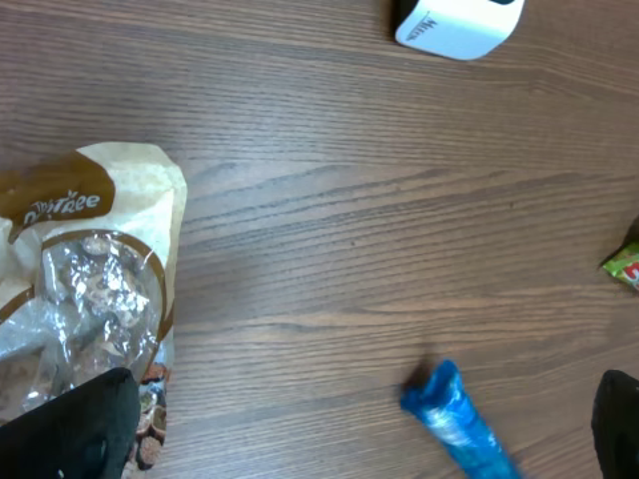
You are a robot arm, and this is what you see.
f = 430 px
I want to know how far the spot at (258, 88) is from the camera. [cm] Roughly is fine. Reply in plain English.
Seen from the camera, the spot at (258, 88) lies at a depth of 33 cm.
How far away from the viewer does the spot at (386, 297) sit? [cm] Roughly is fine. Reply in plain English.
The spot at (386, 297) sits 37 cm from the camera.
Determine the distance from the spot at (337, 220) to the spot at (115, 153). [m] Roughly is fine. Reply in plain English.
The vector from the spot at (337, 220) to the spot at (115, 153) has a length of 0.17 m.
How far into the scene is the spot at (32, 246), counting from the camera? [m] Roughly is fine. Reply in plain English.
Measured from the camera, the spot at (32, 246) is 0.26 m away.
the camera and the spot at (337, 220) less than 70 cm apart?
yes
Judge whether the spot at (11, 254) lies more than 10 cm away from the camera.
yes
